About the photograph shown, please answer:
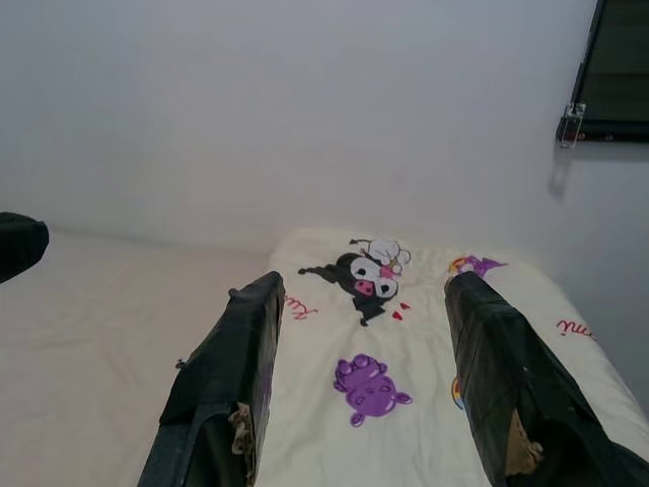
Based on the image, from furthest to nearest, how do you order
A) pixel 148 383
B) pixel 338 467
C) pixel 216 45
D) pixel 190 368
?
pixel 216 45
pixel 148 383
pixel 338 467
pixel 190 368

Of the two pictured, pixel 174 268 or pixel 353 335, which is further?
pixel 174 268

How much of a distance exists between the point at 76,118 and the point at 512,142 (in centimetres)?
97.4

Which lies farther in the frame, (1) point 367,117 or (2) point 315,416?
(1) point 367,117

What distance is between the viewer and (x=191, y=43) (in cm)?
84.2

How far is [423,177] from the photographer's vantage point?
34.27 inches

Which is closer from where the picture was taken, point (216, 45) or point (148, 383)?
point (148, 383)

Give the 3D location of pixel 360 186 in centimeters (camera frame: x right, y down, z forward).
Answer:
(8.2, -11.6, 90.2)

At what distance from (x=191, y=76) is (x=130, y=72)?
0.140 meters

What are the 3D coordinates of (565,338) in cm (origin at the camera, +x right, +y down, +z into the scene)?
(41.0, 16.8, 69.0)

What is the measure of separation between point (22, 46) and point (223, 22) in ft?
1.543

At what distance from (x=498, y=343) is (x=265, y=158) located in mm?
877

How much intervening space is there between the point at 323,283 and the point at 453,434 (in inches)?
14.86

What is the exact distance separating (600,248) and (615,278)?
3.24 inches

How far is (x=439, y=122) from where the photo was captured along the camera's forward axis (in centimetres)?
83.1

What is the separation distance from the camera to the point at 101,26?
85.6cm

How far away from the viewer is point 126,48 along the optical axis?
86.7 cm

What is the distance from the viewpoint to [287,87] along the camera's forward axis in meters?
0.849

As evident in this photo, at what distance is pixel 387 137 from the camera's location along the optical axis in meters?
0.853

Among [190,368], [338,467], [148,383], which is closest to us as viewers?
[190,368]

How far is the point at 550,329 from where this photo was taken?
712 mm

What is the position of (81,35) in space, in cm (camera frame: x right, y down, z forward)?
(-51.3, -43.4, 87.0)

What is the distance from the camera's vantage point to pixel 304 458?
1.580 feet
